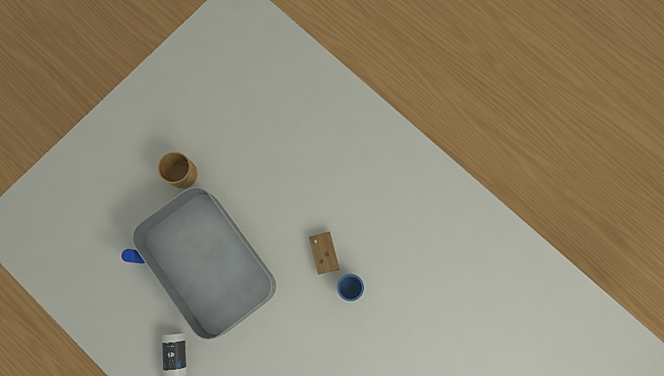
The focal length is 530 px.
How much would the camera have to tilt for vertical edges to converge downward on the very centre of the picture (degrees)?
10
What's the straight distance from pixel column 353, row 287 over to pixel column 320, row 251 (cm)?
10.4
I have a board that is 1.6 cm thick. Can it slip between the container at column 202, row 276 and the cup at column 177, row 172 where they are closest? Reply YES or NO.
YES.
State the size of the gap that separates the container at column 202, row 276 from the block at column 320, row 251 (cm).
9.2
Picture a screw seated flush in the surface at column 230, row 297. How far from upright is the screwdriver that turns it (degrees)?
0
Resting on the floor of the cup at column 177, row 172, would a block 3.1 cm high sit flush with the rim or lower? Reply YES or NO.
YES.
